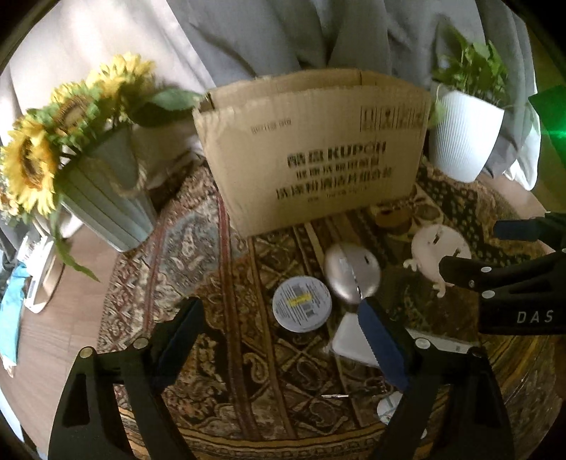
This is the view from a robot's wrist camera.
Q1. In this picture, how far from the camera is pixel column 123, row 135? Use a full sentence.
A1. Relative to the camera, pixel column 123, row 135 sits at a depth of 19.0 cm.

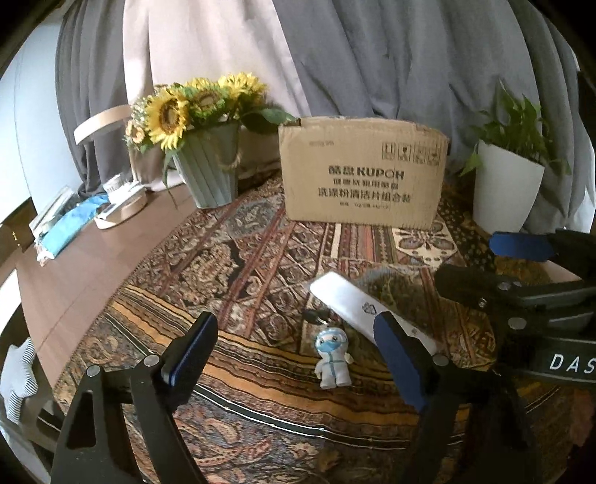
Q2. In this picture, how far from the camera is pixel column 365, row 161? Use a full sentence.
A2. Relative to the camera, pixel column 365, row 161 sits at a depth of 27.1 cm.

